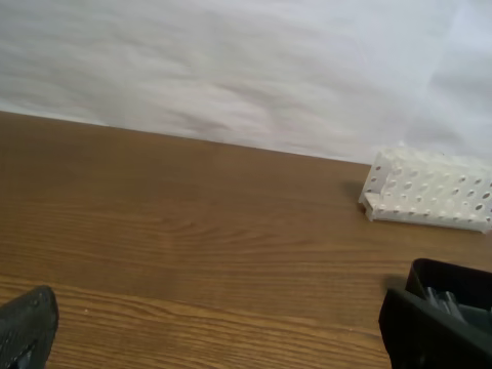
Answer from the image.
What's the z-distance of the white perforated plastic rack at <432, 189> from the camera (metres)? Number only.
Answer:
0.438
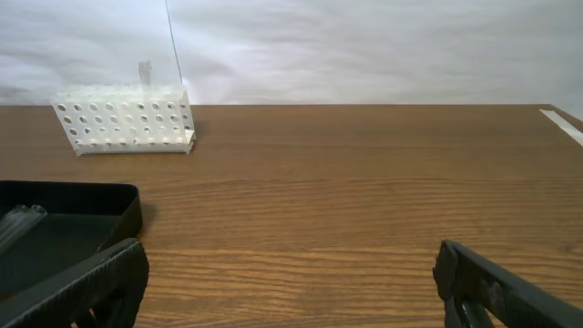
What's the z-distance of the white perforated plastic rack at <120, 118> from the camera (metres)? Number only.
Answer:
0.434
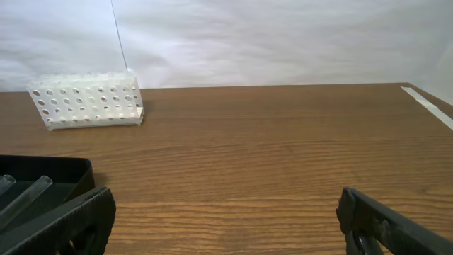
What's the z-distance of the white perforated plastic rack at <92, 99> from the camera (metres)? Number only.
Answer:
0.427
